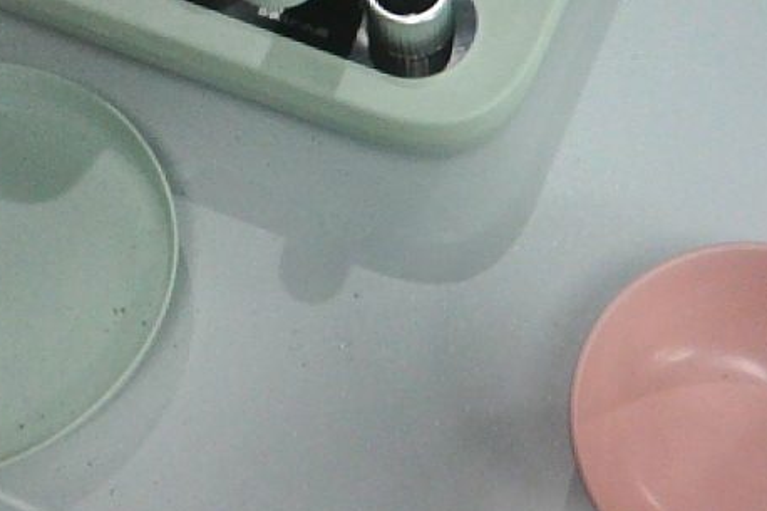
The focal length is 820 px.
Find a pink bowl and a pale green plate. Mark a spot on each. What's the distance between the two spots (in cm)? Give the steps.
Pink bowl: pixel (761, 402), depth ≈ 33.5 cm
Pale green plate: pixel (61, 213), depth ≈ 36.2 cm
Gap in the image plane ≈ 30.7 cm
Depth gap = 36.2 − 33.5 = 2.7 cm
Straight-line distance = √(gap in the image plane² + depth gap²) = √(30.7² + 2.7²) = 30.8 cm
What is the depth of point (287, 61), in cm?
32.2
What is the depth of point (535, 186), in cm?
37.8
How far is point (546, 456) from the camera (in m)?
0.346
